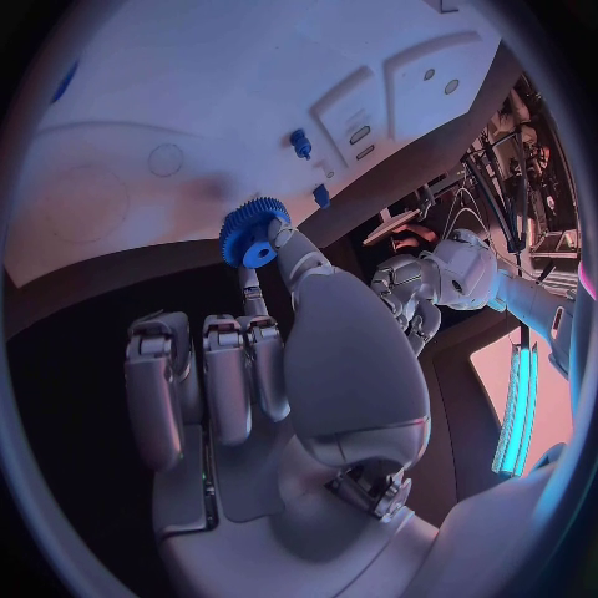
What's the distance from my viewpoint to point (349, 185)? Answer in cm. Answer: 24.8 centimetres
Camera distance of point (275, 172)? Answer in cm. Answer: 14.8 centimetres
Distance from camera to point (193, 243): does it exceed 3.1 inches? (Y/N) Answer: Y
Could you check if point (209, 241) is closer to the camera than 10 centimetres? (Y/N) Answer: N
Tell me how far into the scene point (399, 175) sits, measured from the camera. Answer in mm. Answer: 286 millimetres
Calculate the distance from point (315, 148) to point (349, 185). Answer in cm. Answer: 13.5 centimetres
